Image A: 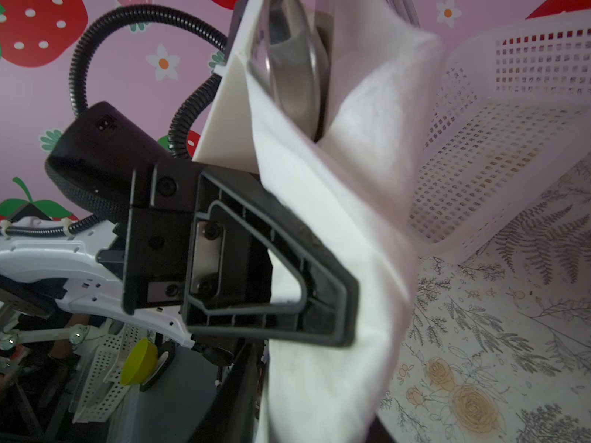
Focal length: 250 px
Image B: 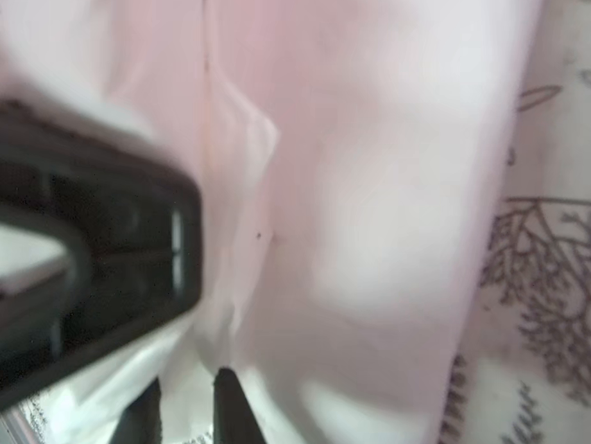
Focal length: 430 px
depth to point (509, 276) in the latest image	88 millimetres
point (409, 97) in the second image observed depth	81 millimetres
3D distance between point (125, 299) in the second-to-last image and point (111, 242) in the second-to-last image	158 millimetres
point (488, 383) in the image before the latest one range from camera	265 millimetres
